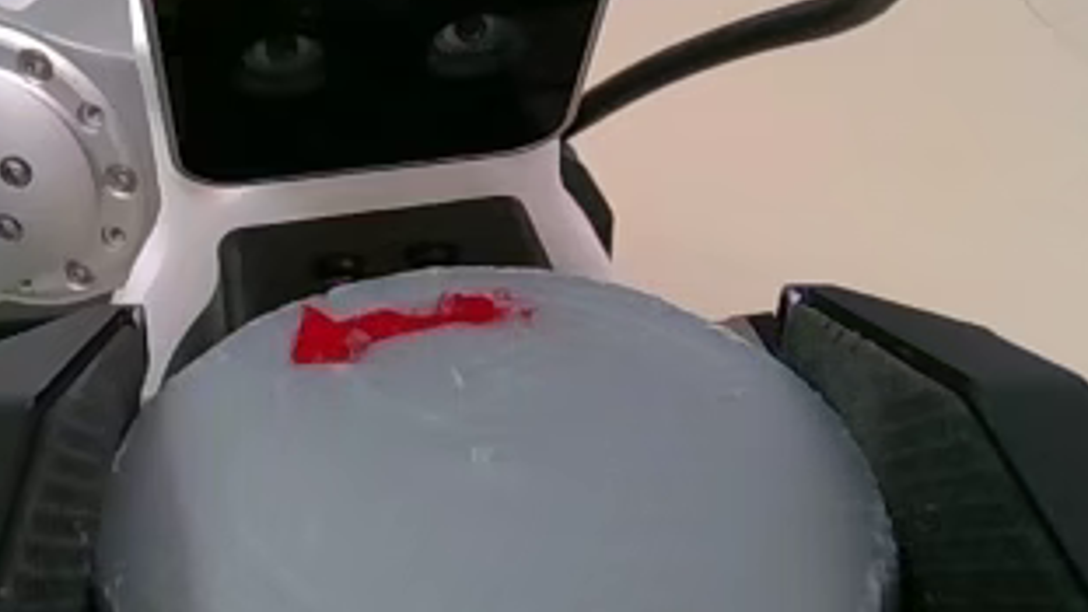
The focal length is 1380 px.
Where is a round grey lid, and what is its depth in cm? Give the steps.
Pixel: (502, 564)
Edge pixels: (103, 592), (890, 592)
Span in pixels = 890 - 103 = 787 px
True span ~ 4.3 cm
Distance from the camera = focal length * true span / span in pixels = 1380 * 4.3 / 787 = 7.5 cm
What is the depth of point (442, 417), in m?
0.08
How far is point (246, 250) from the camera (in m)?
0.15
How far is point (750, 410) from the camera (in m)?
0.08
